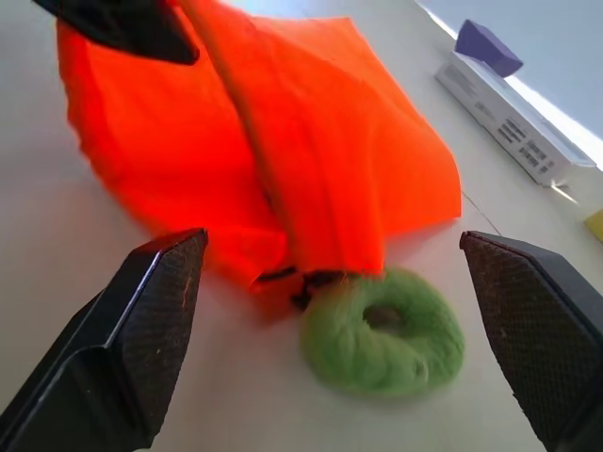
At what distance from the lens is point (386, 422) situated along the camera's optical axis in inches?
5.24

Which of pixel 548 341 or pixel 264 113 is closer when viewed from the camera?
pixel 548 341

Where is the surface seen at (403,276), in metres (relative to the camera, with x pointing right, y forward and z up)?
(0.048, 0.168, -0.023)

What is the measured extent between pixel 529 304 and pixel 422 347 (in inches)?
3.38

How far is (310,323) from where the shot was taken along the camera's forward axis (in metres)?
0.14

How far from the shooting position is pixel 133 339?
0.199 feet

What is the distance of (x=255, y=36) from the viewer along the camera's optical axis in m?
0.12

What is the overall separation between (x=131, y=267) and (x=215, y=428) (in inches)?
2.50

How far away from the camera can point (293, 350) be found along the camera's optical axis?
136mm

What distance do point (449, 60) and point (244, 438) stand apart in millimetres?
472

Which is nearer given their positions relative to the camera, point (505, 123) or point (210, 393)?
point (210, 393)

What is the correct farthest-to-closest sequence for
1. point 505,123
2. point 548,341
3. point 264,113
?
point 505,123 → point 264,113 → point 548,341

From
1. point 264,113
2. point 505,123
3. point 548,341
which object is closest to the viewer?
point 548,341

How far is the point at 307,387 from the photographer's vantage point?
129 millimetres

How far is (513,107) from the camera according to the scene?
0.39m

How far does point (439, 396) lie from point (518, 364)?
0.09 meters

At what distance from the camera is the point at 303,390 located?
128 millimetres

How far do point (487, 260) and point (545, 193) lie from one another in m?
0.35

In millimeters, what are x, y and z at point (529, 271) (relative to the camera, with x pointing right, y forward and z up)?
(45, 72, -9)

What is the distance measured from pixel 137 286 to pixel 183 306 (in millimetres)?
18

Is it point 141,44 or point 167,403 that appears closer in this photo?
point 167,403

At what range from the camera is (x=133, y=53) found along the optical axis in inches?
4.50

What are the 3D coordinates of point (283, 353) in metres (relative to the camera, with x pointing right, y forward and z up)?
(-0.005, 0.133, -0.046)
